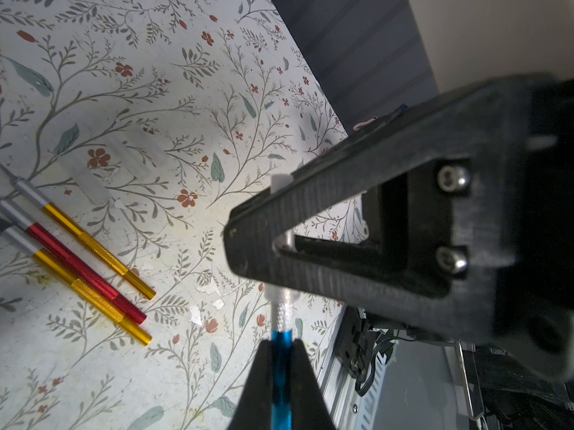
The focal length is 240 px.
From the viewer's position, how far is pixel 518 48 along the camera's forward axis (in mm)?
74

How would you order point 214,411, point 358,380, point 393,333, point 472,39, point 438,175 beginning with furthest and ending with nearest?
point 393,333
point 358,380
point 214,411
point 472,39
point 438,175

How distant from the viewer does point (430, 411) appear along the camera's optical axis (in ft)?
1.498

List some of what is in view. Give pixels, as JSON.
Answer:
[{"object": "cap", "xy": [283, 294]}]

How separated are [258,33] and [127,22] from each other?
0.203m

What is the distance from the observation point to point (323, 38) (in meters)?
0.479

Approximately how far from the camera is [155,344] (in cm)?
18.3

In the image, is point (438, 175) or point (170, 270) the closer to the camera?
point (438, 175)

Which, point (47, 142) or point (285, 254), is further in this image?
point (47, 142)

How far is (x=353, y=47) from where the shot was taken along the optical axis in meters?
0.468

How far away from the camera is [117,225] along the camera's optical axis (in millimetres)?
185

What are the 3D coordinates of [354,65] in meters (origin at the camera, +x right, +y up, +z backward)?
(0.132, 0.277, -0.482)

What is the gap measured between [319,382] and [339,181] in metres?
0.302

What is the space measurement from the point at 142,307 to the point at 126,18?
25.9 centimetres

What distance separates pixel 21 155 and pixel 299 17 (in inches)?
19.75

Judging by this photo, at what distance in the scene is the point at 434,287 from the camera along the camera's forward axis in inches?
2.72

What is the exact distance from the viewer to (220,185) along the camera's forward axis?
0.260 m

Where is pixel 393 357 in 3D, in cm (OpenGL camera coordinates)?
(17.7, -22.4, -41.3)
